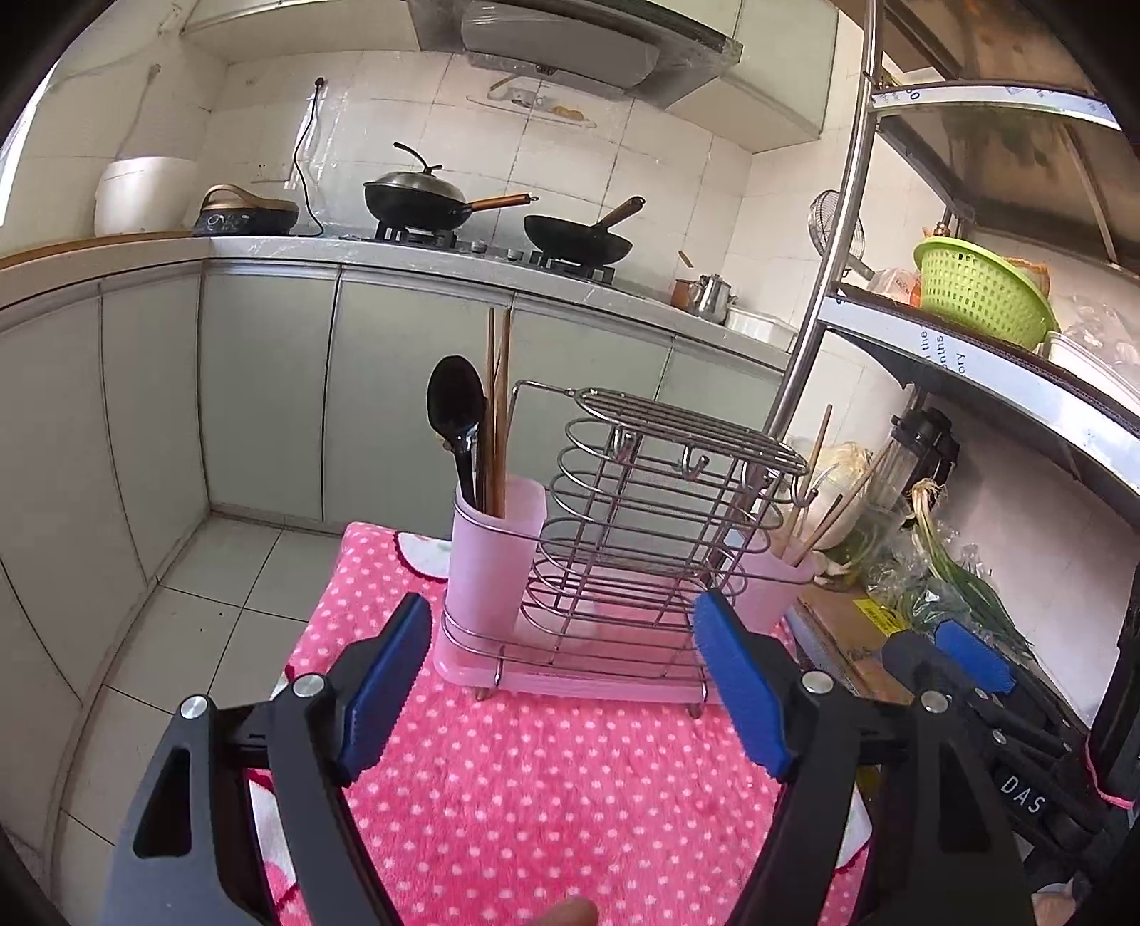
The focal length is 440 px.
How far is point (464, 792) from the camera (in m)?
0.237
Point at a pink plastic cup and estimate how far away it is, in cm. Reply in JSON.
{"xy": [492, 551], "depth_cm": 26.3}
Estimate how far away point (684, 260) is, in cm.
133.5
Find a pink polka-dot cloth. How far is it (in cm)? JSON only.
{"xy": [496, 808], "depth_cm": 23.2}
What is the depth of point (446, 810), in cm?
22.1
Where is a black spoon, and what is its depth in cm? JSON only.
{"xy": [457, 399], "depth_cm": 25.2}
